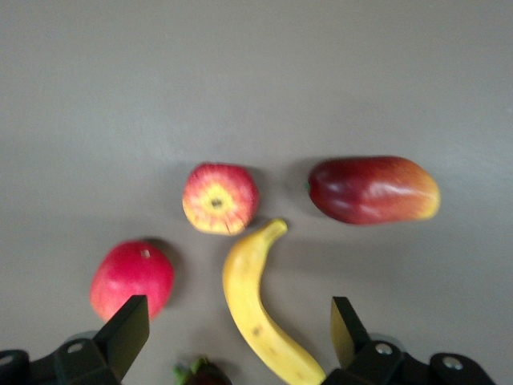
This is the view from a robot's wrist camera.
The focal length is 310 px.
Query: If the image is read out row by row starting from the top, is the banana reached after the apple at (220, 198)?
Result: Yes
Query: If the gripper's lateral error is its position minus the banana's, with leftward positive in the camera view, is that error positive or negative?
Result: Positive
Query: Which direction, right or left, do you sweep the banana to get it closer to the gripper, as the camera sees it?
Result: Left
